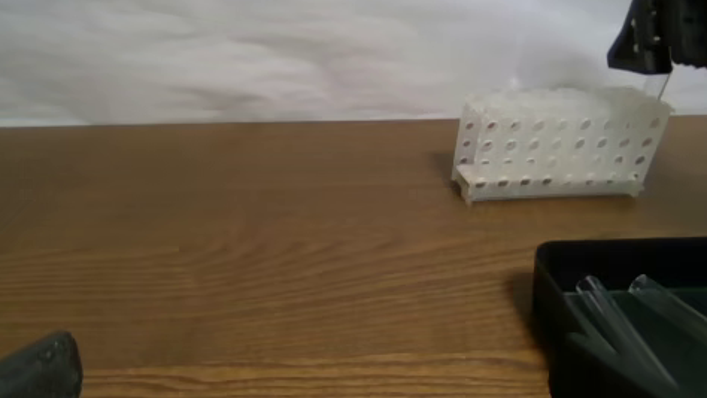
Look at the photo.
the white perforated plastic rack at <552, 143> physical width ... 102 mm
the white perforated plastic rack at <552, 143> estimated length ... 189 mm
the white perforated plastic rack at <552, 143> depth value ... 449 mm
